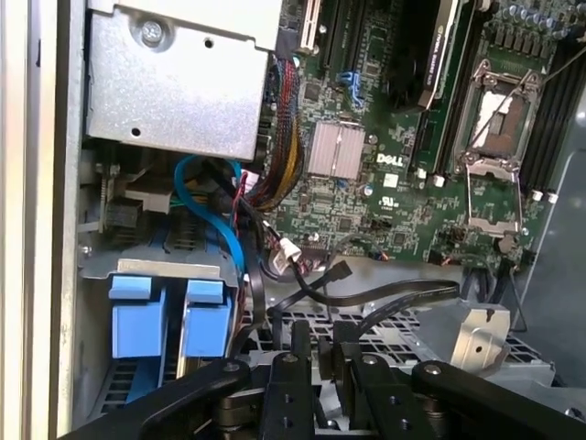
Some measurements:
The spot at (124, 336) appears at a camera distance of 16.4 centimeters.
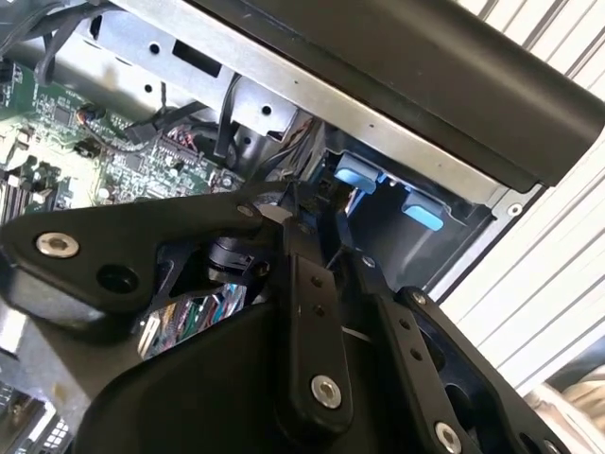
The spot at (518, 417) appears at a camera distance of 8.2 centimeters.
